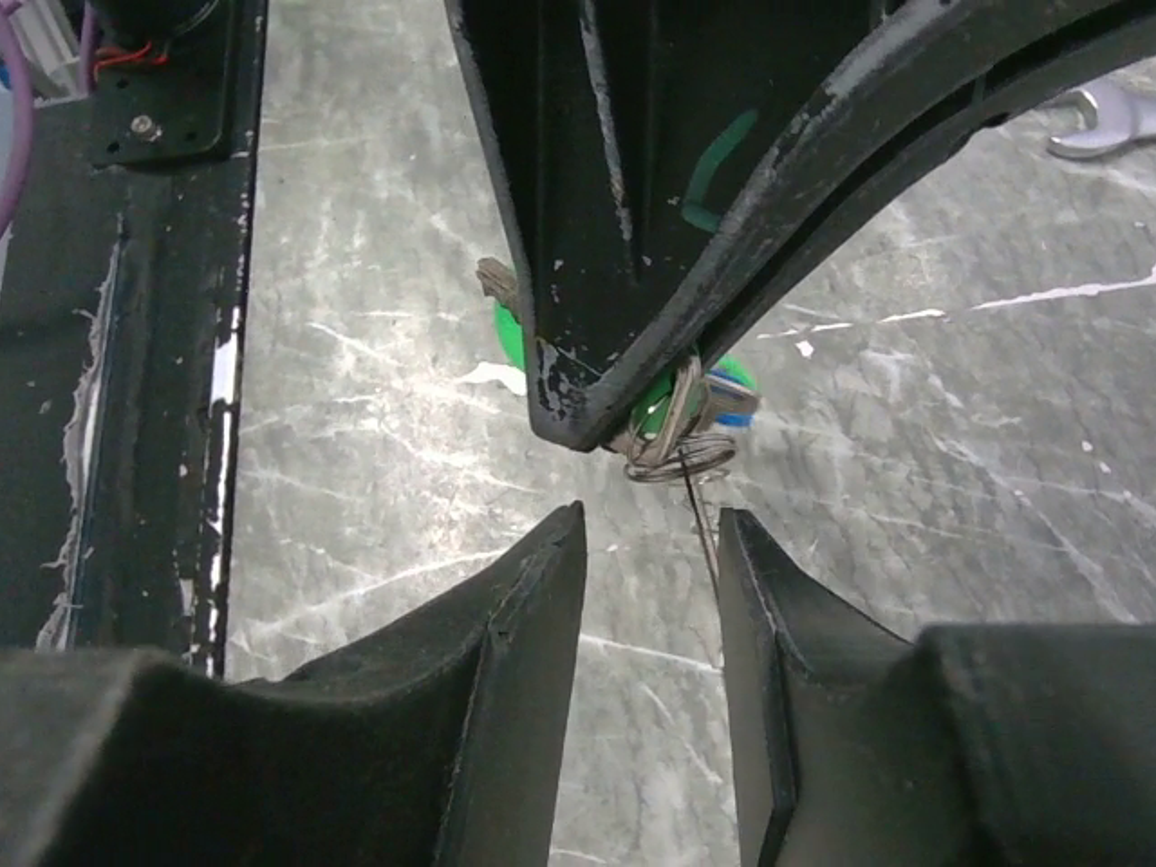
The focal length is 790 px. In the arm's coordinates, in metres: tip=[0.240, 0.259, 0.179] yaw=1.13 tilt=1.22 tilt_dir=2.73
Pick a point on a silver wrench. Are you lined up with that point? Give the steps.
Silver wrench: pixel (1128, 118)
Going straight down, the gripper lands at: (695, 623)
Offset right in the picture ~ 0.200 m
Offset up in the picture ~ 0.225 m
Picture right, in the arm's axes = (cos(yaw), sin(yaw)) = (cos(1.13), sin(1.13)) = (0.427, 0.904)
Picture up, in the arm's axes = (-sin(yaw), cos(yaw)) = (-0.904, 0.427)
Move = offset right * picture right + offset up * picture up = 0.200 * (0.427, 0.904) + 0.225 * (-0.904, 0.427) = (-0.118, 0.277) m
Goal = tip + move = (0.240, 0.259) + (-0.118, 0.277) = (0.122, 0.536) m
Distance to move = sqrt((-0.118)**2 + 0.277**2) = 0.301 m
Lined up (within 0.02 m)? 0.301 >= 0.02, so no
